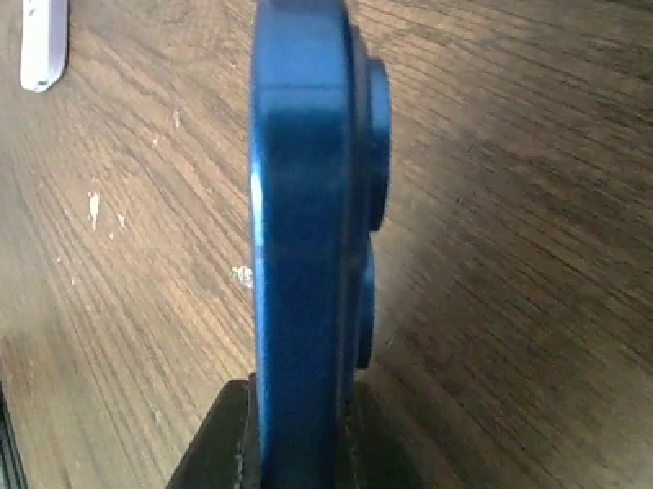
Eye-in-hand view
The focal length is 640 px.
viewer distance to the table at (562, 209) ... 113 millimeters
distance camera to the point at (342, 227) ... 49 millimeters
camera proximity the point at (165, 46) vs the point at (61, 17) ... The point at (165, 46)
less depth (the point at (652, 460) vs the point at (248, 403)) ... The point at (248, 403)
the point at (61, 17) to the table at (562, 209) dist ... 344 millimeters
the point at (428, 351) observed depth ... 140 millimeters
